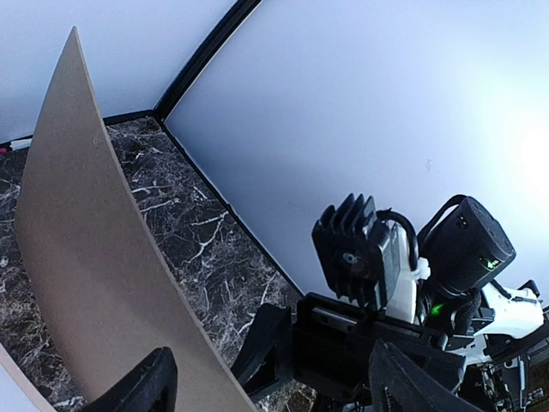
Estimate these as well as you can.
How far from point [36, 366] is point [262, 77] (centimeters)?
Approx. 64.8 cm.
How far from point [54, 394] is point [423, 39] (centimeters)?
Approx. 79.6 cm.
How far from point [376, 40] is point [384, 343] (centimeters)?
Approx. 56.2 cm.
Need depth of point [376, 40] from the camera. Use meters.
Approx. 0.477 m.
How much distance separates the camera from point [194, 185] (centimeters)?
Approx. 62.2 cm.
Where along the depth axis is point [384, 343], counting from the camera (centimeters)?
Approx. 8.6 cm.
